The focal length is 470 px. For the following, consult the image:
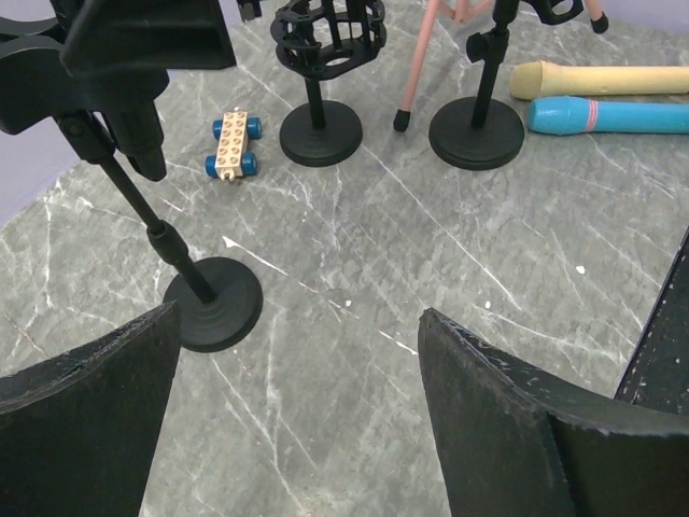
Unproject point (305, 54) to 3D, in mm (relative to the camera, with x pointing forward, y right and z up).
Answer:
(419, -36, 185)

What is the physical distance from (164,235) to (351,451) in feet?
0.831

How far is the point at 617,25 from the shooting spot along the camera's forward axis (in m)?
0.691

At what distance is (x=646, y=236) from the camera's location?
1.680 ft

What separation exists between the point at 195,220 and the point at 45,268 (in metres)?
0.193

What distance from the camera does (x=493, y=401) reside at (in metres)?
0.087

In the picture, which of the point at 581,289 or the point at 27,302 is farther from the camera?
the point at 27,302

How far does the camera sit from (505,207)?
21.40 inches

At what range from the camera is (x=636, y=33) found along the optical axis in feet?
2.226

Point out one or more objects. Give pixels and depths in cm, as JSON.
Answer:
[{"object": "toy cart", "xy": [234, 145], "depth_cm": 58.7}, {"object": "shock-mount stand", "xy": [323, 129], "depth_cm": 60.6}]

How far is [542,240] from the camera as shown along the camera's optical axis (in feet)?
1.700

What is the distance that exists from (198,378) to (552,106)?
50.9 centimetres

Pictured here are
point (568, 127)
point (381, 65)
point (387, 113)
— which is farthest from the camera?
point (381, 65)

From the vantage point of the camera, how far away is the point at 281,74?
27.36 inches

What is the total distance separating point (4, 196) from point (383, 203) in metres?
0.494

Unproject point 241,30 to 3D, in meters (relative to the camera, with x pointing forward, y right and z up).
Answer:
(0.760, -0.171, 0.377)

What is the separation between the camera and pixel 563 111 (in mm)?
563

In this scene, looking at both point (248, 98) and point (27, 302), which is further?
point (248, 98)
